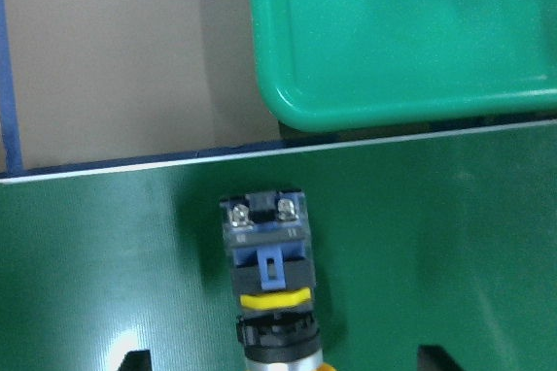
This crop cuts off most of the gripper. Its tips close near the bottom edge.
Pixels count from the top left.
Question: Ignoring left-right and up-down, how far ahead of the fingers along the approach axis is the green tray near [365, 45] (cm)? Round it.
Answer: 10 cm.

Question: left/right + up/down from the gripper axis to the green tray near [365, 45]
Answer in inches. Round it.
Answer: Right: 2 in, up: 5 in.

